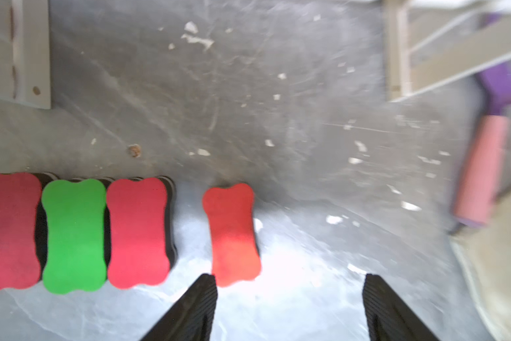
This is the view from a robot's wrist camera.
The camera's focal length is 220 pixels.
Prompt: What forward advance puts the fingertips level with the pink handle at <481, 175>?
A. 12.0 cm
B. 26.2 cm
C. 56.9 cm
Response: A.

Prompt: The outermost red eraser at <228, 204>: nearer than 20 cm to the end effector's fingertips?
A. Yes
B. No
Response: A.

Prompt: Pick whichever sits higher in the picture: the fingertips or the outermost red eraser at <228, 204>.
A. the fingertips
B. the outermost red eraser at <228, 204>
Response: B.

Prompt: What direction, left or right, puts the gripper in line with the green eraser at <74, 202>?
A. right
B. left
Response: B.

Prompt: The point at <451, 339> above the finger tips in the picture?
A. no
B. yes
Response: A.

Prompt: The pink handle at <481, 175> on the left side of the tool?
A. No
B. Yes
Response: A.

